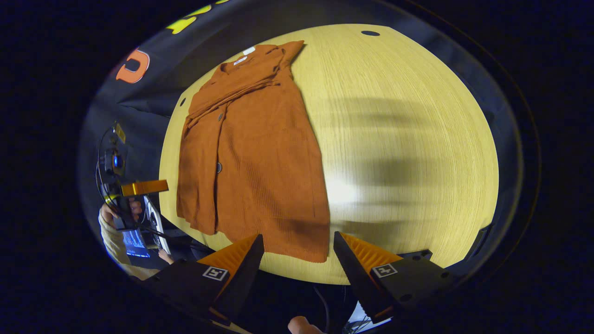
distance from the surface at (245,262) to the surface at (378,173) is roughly 17 cm
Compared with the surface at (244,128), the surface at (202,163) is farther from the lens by 4 cm.
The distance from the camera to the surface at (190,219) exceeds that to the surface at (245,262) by 22 cm.
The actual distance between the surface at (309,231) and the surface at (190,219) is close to 34 cm.
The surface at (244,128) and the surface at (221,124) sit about 8 cm from each other.
